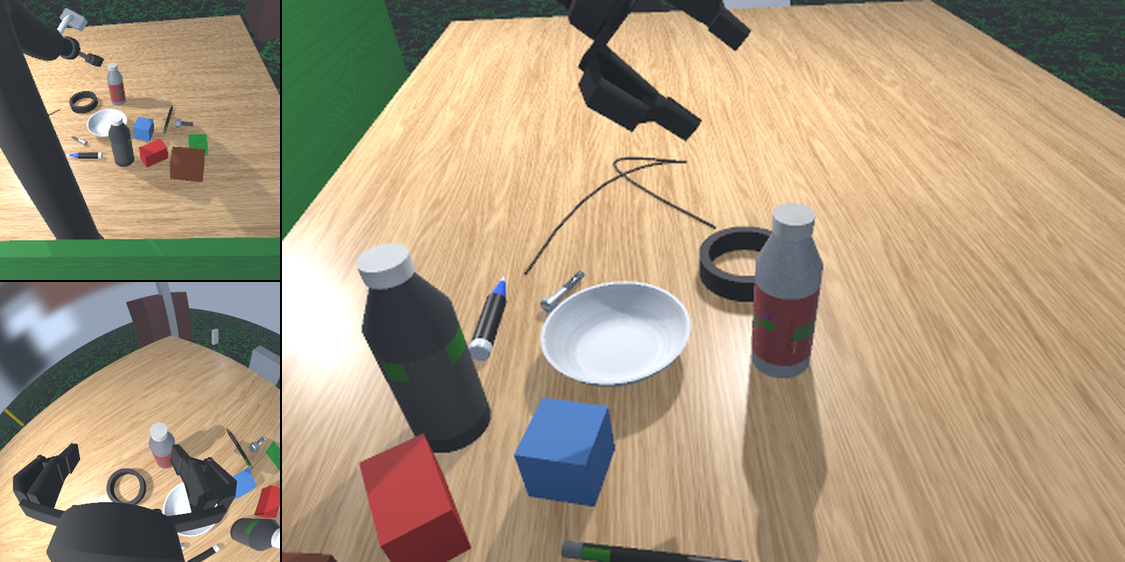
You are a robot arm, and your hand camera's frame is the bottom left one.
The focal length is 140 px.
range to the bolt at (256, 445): 258 millimeters
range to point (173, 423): 393 millimeters
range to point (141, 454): 364 millimeters
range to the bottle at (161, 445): 233 millimeters
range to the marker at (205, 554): 165 millimeters
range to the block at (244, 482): 206 millimeters
